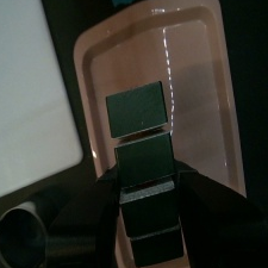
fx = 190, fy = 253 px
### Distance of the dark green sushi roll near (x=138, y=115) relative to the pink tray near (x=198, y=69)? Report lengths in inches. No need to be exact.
~5 in

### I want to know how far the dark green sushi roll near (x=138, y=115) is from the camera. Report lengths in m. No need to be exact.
The dark green sushi roll near (x=138, y=115) sits about 0.10 m away.

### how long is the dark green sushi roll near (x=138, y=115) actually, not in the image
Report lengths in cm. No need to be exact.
Roughly 3 cm.

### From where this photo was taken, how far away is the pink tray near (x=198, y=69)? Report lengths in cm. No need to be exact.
Its depth is about 20 cm.

